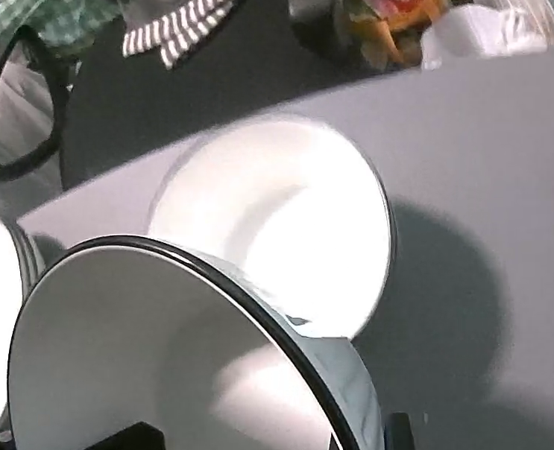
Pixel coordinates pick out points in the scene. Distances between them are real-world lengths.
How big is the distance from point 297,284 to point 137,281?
0.410 ft

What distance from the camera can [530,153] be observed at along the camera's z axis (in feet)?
0.726

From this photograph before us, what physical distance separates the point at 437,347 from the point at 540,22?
604mm

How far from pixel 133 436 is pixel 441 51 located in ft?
2.197

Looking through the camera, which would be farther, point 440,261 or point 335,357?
point 440,261

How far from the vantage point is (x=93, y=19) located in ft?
4.467

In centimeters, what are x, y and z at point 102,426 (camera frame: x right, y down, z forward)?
(-6.2, 6.5, 13.9)

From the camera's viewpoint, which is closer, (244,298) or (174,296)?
(244,298)

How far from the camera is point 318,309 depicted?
21.7 centimetres

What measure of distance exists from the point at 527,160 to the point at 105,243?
212mm

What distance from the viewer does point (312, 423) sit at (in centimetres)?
12.9

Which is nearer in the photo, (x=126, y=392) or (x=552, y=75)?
(x=126, y=392)

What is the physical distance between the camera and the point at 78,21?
1348 millimetres

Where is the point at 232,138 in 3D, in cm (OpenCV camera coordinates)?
(-2.2, -4.1, 21.4)

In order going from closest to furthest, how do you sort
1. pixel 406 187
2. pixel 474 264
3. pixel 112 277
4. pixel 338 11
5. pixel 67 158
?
pixel 112 277
pixel 474 264
pixel 406 187
pixel 338 11
pixel 67 158

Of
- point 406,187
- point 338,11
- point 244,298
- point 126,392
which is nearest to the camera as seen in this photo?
point 244,298

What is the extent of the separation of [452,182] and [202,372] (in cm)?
16.5

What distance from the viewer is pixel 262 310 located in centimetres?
9.1

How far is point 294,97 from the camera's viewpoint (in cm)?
55.4

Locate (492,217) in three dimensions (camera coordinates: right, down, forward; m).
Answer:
(0.111, -0.006, 0.221)

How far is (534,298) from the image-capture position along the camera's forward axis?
202 millimetres

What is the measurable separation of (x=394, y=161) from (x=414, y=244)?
0.050 meters

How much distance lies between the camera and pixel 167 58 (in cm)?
65.7
